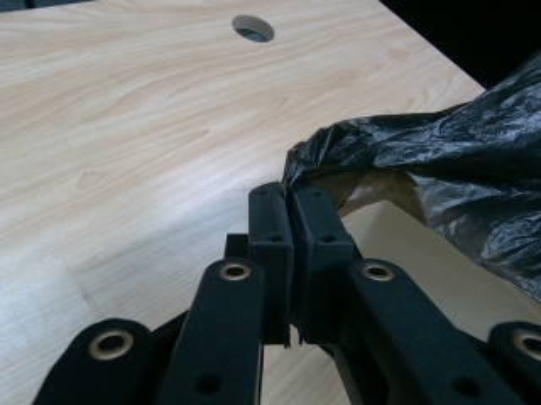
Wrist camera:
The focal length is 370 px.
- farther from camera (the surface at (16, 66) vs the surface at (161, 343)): The surface at (16, 66).
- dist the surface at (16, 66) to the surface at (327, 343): 12.7 in.
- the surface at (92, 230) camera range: 9.1 in.
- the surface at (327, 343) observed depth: 3.4 in.
